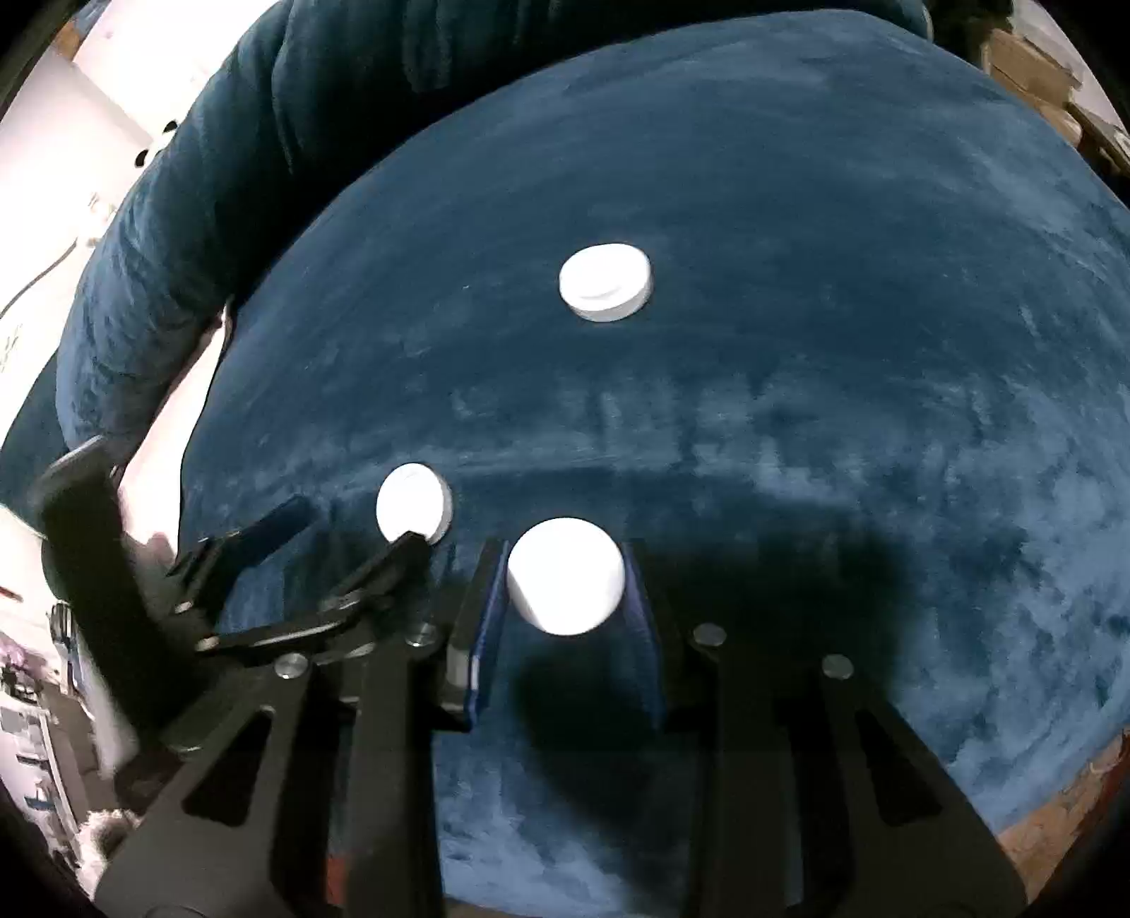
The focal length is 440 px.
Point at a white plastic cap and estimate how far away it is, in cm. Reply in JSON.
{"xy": [566, 565], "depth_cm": 11.1}
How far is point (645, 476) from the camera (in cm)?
15.4
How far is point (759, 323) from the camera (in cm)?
15.3
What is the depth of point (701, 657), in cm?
7.4
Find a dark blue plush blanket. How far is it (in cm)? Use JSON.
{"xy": [861, 412], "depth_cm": 12.3}
